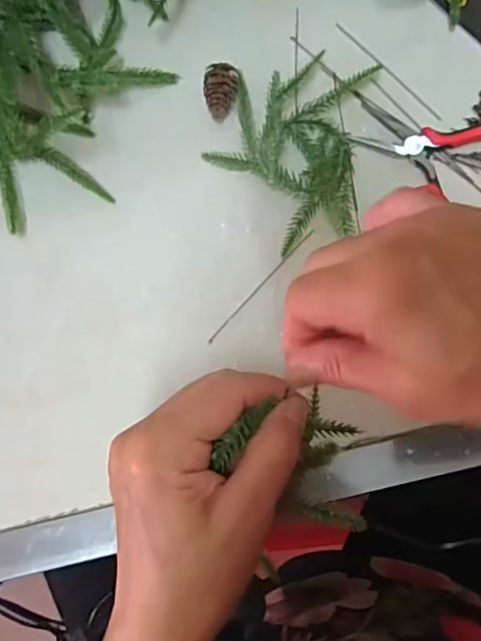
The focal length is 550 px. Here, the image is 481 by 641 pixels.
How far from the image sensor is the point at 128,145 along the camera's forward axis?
386 millimetres

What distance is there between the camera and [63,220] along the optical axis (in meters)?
0.372

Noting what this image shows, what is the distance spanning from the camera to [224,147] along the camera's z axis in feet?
1.244

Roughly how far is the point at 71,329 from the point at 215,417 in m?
0.171

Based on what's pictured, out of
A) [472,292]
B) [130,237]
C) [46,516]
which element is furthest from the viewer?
[130,237]

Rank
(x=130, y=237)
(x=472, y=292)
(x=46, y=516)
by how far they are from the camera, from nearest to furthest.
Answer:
1. (x=472, y=292)
2. (x=46, y=516)
3. (x=130, y=237)

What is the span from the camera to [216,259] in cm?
36.4

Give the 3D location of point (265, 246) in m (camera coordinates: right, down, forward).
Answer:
(0.017, -0.047, 0.362)

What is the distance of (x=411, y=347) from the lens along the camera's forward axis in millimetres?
176

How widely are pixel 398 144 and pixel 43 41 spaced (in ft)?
0.841

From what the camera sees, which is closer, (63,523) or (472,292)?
(472,292)

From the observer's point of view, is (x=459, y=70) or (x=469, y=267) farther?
(x=459, y=70)

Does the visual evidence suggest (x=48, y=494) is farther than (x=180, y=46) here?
No

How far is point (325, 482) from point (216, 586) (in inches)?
5.45

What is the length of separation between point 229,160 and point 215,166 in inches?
0.40

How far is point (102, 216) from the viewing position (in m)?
0.373

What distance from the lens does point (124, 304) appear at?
359 millimetres

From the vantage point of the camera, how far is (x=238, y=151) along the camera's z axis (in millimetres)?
376

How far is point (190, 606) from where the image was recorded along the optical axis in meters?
0.203

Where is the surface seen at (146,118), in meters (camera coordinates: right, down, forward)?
(-0.065, -0.137, 0.391)

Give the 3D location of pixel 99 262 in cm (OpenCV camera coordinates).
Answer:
(-9.2, -3.7, 36.6)

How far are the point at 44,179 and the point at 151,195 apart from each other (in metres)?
0.072

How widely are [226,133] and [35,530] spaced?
0.935 ft
